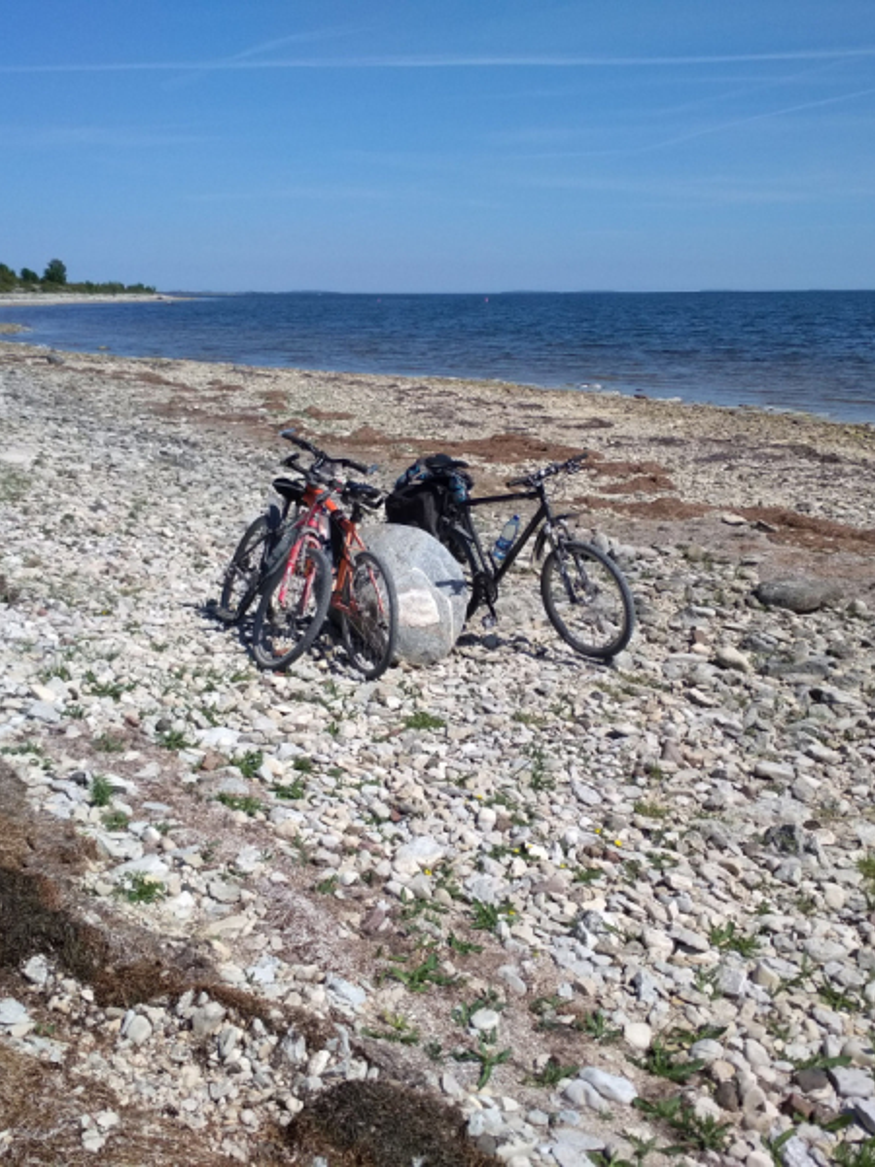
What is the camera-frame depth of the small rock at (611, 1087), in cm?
423.4
